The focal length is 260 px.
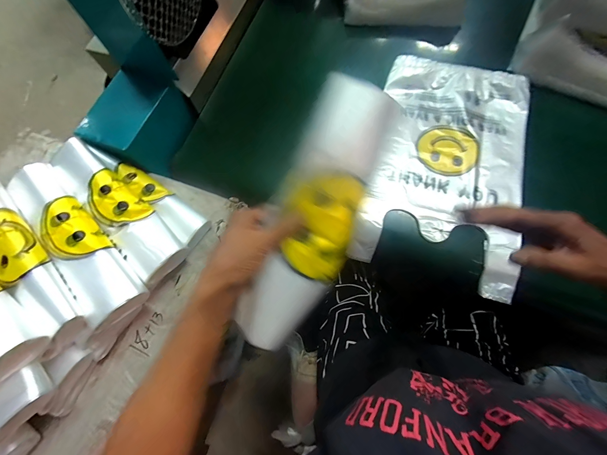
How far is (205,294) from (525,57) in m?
0.749

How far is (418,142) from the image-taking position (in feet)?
1.773

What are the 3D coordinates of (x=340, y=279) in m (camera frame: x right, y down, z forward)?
(0.086, 0.119, 0.599)

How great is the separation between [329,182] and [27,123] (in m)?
1.942

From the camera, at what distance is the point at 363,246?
0.512m

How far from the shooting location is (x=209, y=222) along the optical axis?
48.6cm

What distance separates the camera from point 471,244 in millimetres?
481

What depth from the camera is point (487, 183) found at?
0.504 metres

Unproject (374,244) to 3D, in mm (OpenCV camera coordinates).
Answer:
(138, 34, 508)

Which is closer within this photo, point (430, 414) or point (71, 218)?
point (430, 414)

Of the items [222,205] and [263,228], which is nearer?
[263,228]

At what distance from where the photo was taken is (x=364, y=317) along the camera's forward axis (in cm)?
53.9

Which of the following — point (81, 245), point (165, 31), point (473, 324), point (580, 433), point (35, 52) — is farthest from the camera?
point (35, 52)

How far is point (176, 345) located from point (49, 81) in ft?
6.910

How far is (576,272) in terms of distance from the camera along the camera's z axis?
25.9 centimetres

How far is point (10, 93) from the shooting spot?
147.6cm

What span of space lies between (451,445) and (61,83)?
2258mm

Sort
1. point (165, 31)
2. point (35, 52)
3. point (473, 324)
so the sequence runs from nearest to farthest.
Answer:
point (165, 31) < point (473, 324) < point (35, 52)

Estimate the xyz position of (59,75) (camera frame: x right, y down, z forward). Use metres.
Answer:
(-1.440, -0.898, 1.542)

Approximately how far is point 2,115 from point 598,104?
239.6 centimetres

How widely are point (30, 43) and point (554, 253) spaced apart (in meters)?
2.567

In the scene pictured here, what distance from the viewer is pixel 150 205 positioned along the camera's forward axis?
46.6 centimetres

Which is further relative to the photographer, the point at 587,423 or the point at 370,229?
the point at 370,229
